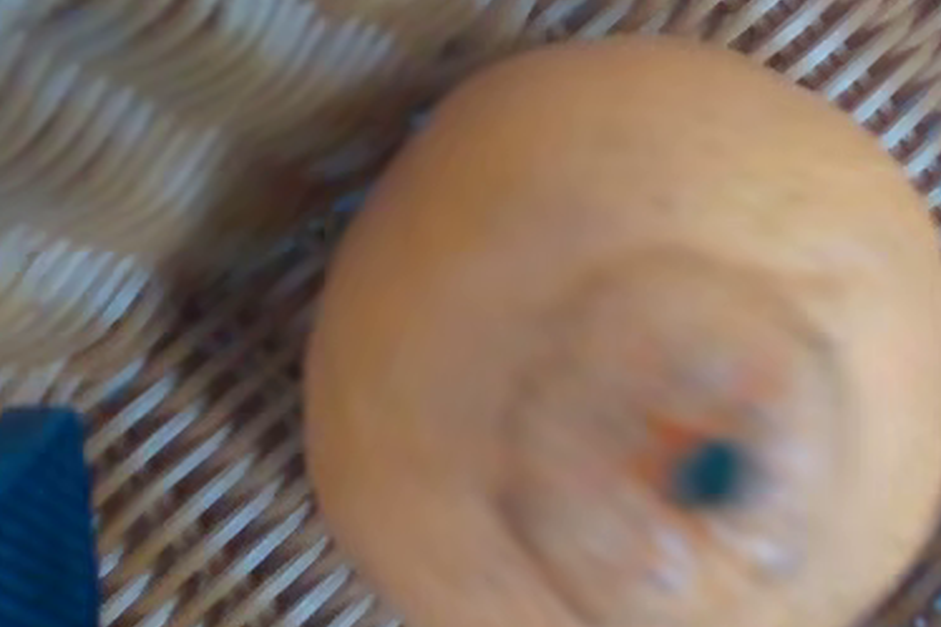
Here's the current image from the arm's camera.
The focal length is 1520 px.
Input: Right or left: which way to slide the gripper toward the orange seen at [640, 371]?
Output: right
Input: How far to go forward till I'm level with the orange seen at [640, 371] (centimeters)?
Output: 2.8 cm
